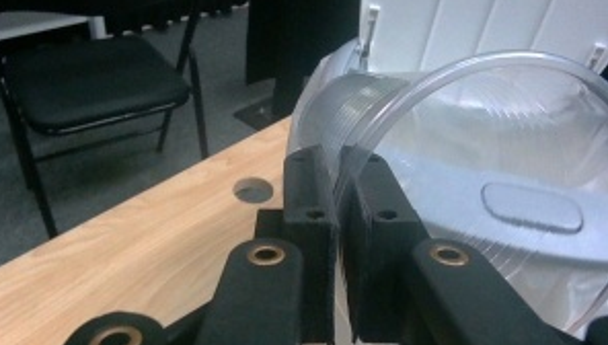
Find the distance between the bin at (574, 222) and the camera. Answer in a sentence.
The camera is 18.3 centimetres from the bin at (574, 222).
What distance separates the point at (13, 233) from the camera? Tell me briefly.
Looks like 120.8 centimetres.
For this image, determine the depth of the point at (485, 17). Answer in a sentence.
The camera is 28.3 centimetres from the point at (485, 17).
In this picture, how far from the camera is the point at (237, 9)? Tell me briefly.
274.4 centimetres from the camera.
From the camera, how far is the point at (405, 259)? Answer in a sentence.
I'd estimate 7.7 centimetres.
